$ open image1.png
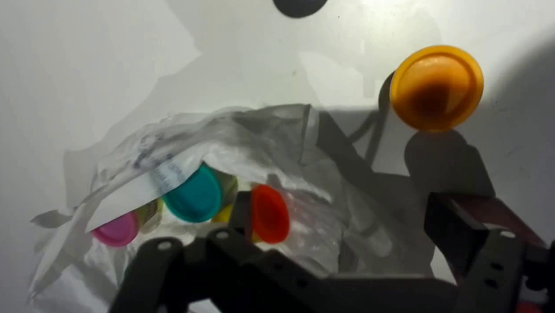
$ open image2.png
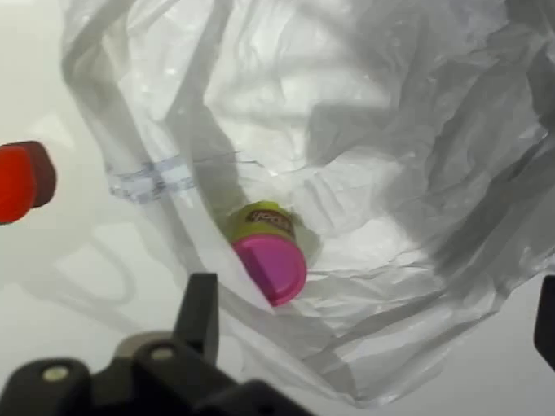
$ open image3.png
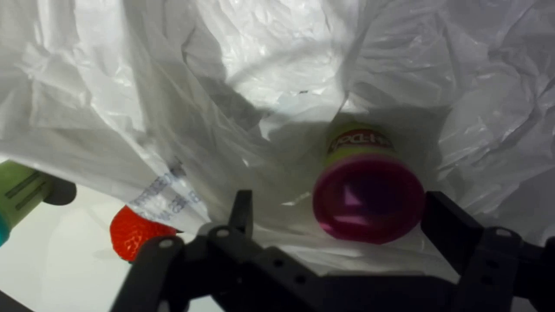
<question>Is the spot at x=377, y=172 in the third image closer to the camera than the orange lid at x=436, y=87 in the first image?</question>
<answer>yes</answer>
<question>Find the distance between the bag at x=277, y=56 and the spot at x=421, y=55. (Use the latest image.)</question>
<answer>~0.074 metres</answer>
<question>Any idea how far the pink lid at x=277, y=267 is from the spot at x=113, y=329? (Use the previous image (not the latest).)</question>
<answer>~0.180 metres</answer>
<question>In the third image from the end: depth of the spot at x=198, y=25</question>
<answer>~0.271 metres</answer>
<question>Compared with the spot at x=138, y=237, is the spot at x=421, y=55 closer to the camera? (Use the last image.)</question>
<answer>yes</answer>
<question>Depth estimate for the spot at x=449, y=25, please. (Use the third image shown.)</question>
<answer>~0.152 metres</answer>
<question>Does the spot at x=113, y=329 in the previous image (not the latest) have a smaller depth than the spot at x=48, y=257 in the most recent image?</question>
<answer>no</answer>
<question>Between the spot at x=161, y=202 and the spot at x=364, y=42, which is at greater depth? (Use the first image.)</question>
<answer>the spot at x=161, y=202</answer>
